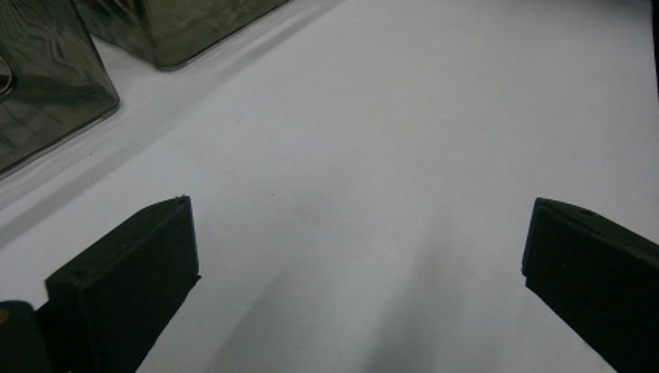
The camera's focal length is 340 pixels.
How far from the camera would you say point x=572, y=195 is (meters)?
0.168 meters
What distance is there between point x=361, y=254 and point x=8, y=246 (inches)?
5.3 inches
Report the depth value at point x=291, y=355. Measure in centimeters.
11.2 centimeters
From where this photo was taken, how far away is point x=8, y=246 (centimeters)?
12.5 centimeters
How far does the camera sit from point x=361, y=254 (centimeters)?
13.7 centimeters
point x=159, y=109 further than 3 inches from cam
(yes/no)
Yes
